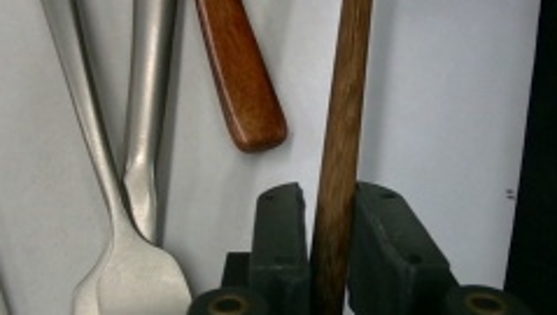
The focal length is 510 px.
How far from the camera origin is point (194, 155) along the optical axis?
0.144 meters

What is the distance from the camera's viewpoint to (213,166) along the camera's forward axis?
0.469 feet

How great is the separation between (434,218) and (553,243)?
2.78 inches

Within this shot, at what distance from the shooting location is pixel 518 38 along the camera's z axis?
15.9cm

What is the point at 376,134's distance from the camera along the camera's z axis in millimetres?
148

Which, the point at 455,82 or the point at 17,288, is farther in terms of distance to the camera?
the point at 455,82

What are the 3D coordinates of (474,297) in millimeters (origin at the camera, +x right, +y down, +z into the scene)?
(27, 19, 69)

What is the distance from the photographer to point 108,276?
0.421 ft

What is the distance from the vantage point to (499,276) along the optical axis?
0.138 metres

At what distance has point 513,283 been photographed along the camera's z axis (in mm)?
175

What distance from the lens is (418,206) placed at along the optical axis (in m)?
0.142

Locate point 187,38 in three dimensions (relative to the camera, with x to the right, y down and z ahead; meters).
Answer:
(-0.027, -0.035, 0.154)

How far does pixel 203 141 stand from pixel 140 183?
0.021m

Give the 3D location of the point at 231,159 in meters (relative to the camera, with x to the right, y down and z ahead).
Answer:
(-0.013, 0.001, 0.144)

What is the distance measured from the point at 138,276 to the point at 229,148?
0.043m

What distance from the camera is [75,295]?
0.131 m

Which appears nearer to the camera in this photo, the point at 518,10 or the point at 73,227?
the point at 73,227

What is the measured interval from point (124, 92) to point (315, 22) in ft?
0.200

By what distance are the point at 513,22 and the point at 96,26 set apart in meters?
0.128

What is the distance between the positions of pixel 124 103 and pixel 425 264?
4.04 inches
